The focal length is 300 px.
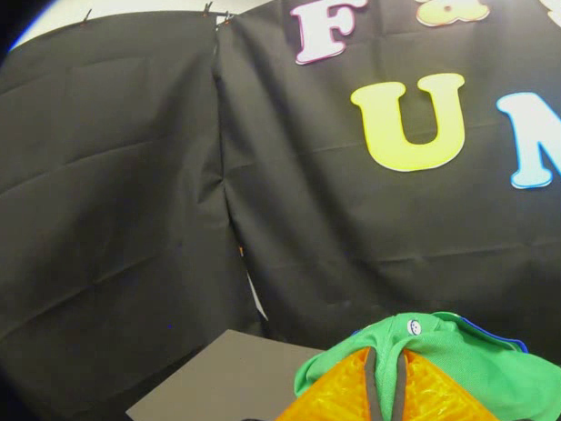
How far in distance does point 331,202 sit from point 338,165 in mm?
126

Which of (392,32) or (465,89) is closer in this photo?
(465,89)

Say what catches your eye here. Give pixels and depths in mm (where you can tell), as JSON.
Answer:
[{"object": "grey board", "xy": [222, 402], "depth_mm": 334}, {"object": "green garment", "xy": [495, 371]}]

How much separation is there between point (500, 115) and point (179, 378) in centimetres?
98.3

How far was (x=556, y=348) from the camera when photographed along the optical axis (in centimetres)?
52.1

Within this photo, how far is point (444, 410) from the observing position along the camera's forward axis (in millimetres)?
66

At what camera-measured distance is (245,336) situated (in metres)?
0.499

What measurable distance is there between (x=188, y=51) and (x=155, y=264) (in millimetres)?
810

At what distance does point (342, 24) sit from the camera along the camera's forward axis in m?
0.787

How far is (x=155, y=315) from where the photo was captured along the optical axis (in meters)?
0.798

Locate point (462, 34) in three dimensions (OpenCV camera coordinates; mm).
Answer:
(452, -624, 609)

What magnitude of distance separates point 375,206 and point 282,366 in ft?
1.922

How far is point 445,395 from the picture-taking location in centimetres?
7.4

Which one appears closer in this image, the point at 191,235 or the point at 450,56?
the point at 450,56

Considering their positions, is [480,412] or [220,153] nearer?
[480,412]

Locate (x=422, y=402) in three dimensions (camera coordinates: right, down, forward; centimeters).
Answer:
(4.2, 7.7, 7.4)

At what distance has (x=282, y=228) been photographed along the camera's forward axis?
0.941 m

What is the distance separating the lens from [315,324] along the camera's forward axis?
0.949 metres
